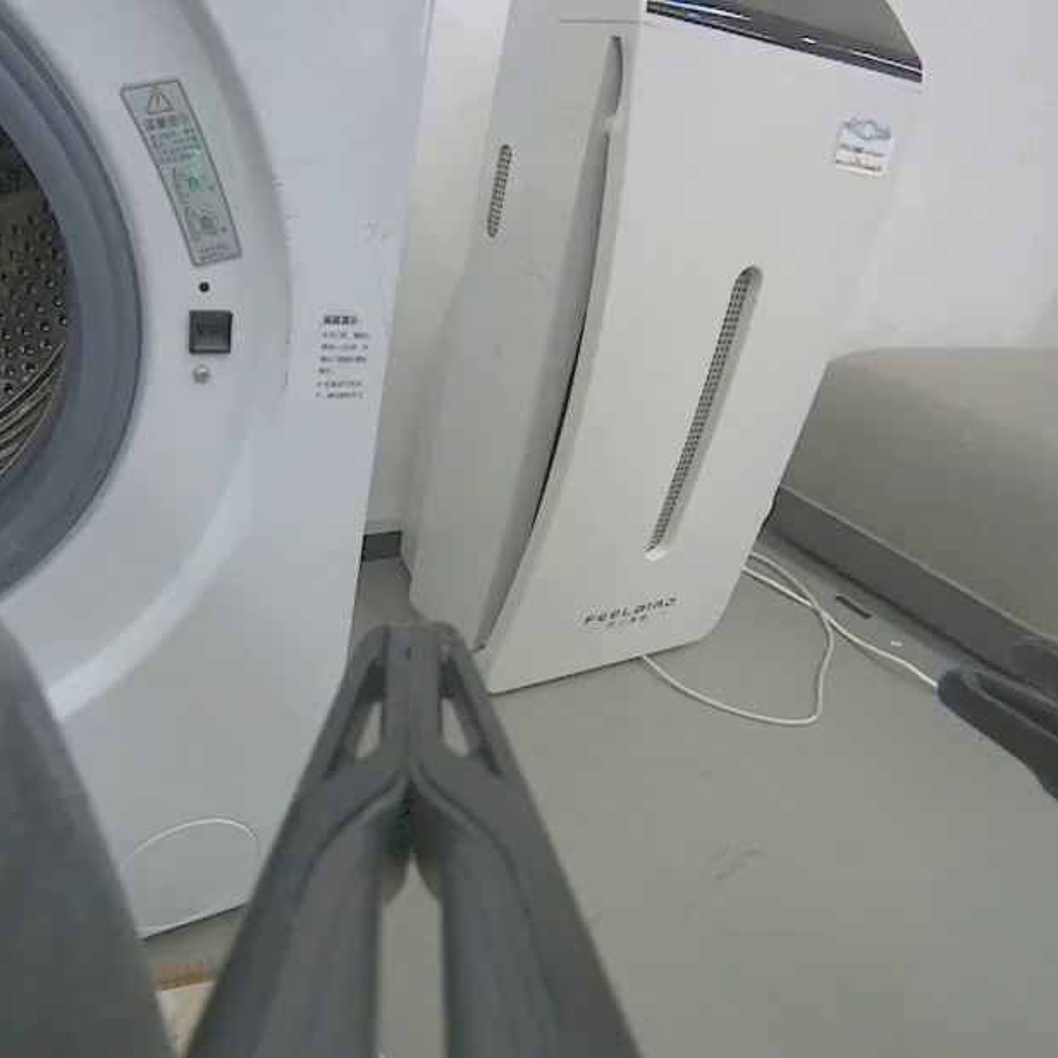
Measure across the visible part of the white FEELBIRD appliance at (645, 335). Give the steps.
Actual span ≈ 39.5 cm
Edges: (459, 296), (819, 372)
Span in pixels = sqrt((819 - 459)^2 + (372 - 296)^2) = 368 px
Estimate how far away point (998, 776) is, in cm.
99.7
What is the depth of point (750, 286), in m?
0.794
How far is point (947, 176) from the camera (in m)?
1.198
